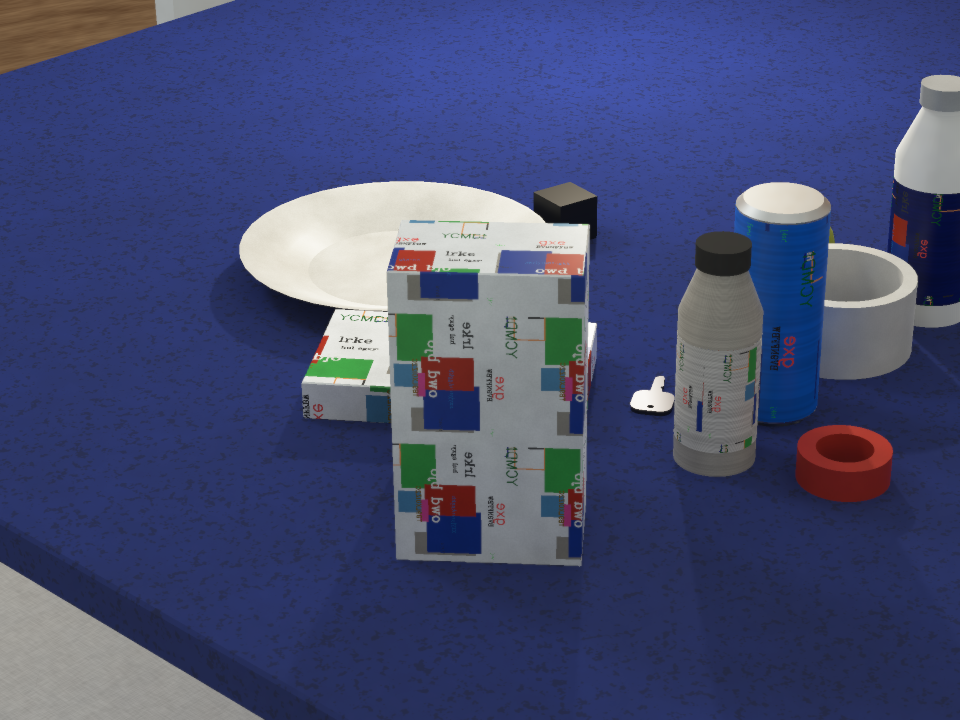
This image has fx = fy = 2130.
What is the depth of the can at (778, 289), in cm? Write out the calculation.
Physical size ≈ 14.0 cm
Endpoints: (772, 426), (784, 182)
Apparent size = sqrt((784 - 772)^2 + (426 - 182)^2) = 244 px
Depth = focal length * physical size / apparent size = 2130 * 14.0 / 244 = 122.2 cm
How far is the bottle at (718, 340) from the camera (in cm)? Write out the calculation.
Physical size ≈ 13.8 cm
Endpoints: (712, 476), (724, 231)
Apparent size = sqrt((724 - 712)^2 + (476 - 231)^2) = 245 px
Depth = focal length * physical size / apparent size = 2130 * 13.8 / 245 = 120.0 cm
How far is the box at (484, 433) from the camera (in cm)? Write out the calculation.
Physical size ≈ 17.7 cm
Endpoints: (483, 562), (488, 222)
Apparent size = sqrt((488 - 483)^2 + (562 - 222)^2) = 340 px
Depth = focal length * physical size / apparent size = 2130 * 17.7 / 340 = 110.9 cm
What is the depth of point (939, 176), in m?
1.296
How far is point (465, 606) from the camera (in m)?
1.072
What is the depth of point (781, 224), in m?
1.169
